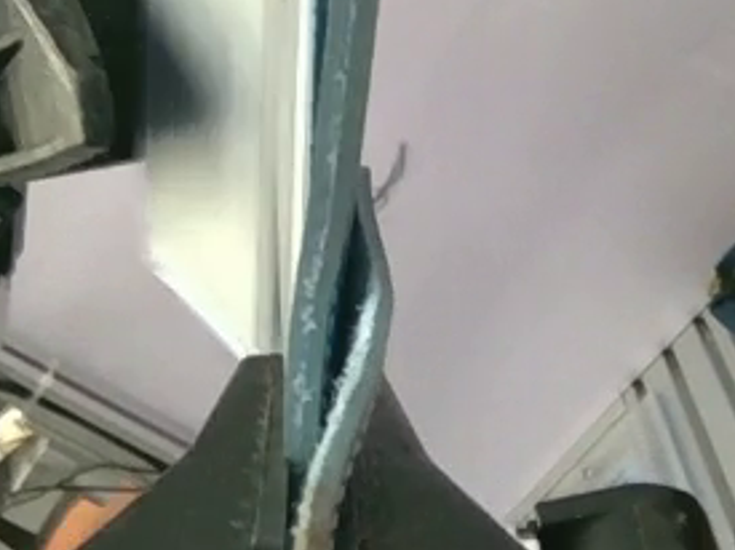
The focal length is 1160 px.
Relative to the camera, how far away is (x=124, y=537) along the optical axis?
3.43 inches

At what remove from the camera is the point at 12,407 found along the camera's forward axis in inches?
30.52

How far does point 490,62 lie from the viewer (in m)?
0.68

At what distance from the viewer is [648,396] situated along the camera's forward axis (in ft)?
2.48

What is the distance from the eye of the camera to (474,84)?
2.236ft

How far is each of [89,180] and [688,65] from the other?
14.35 inches

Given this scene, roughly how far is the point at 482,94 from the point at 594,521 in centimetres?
30.8

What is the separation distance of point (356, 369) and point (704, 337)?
67.1cm

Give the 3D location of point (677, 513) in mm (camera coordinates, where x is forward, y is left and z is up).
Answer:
(453, -119, -92)

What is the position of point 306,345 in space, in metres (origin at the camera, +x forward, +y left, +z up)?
(0.101, 0.005, -0.006)

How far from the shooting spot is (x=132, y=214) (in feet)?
2.36

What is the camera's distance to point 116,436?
0.79 meters

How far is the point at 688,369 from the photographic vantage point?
731 millimetres

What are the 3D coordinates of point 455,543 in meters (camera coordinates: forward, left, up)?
(0.086, -0.006, -0.020)

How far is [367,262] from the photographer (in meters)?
0.10
